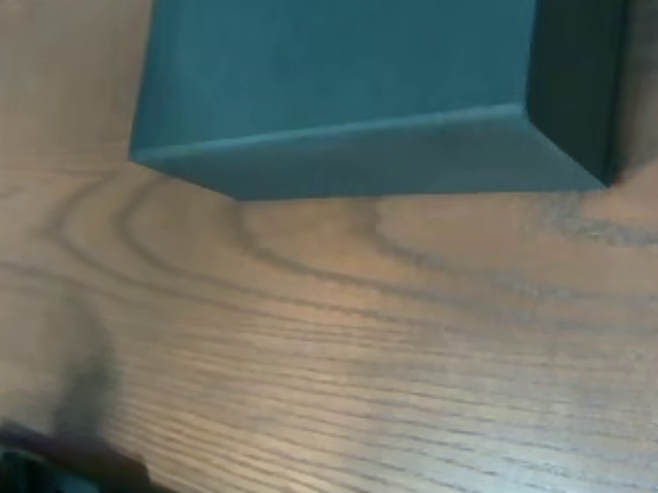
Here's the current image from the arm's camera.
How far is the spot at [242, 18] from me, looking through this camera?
Around 29.5 cm.
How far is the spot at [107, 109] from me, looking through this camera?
Around 51.4 cm.
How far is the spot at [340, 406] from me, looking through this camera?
Around 32.7 cm.
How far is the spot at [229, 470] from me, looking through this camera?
Around 36.4 cm.
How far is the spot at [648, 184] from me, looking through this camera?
Around 26.0 cm.
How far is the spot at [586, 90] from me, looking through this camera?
Around 24.4 cm.
